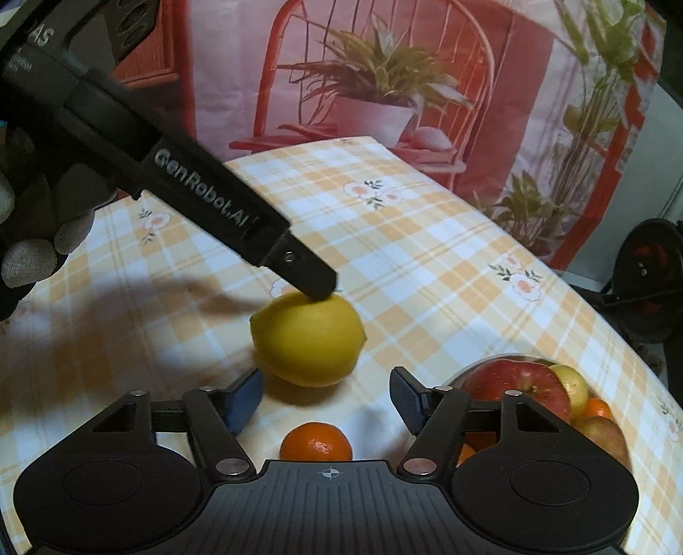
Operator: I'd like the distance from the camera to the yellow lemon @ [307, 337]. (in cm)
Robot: 14.2 cm
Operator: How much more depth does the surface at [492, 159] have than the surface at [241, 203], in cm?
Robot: 47.2 cm
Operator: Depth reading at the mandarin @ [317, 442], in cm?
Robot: 14.0 cm
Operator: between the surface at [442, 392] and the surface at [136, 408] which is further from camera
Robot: The surface at [442, 392]
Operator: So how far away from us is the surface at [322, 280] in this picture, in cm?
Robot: 15.3 cm
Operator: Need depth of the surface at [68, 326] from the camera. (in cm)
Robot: 19.5 cm
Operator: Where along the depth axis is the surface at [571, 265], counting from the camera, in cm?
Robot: 109.9 cm
